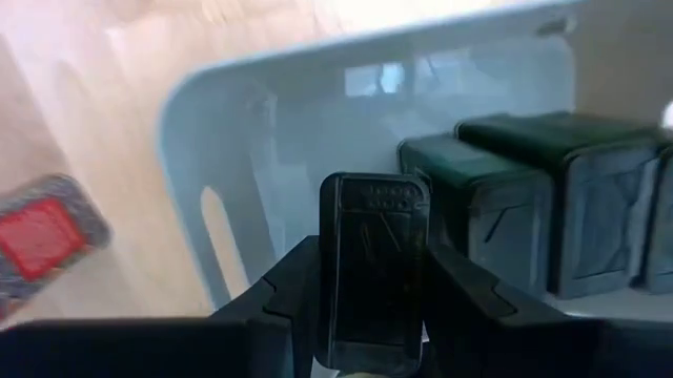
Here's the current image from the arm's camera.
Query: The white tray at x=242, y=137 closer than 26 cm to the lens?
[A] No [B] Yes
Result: [B] Yes
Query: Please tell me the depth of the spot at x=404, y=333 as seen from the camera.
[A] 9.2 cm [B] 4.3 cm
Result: [A] 9.2 cm
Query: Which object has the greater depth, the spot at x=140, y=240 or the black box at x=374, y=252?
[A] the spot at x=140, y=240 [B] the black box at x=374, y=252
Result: [A] the spot at x=140, y=240
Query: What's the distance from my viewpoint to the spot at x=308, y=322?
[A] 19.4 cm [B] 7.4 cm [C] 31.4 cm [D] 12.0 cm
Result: [B] 7.4 cm
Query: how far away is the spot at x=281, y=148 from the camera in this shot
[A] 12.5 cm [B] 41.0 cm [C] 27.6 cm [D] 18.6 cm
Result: [D] 18.6 cm
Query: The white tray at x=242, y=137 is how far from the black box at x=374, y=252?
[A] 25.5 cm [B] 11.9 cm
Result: [B] 11.9 cm
